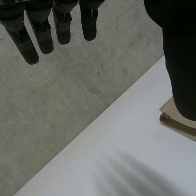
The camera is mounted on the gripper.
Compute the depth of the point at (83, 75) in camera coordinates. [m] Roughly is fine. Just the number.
0.71
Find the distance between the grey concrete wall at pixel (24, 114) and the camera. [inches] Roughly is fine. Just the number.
25
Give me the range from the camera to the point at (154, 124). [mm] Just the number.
484
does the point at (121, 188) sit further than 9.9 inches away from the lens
yep
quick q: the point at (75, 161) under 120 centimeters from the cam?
yep
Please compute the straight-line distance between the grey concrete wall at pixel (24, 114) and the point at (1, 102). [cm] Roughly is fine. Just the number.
9
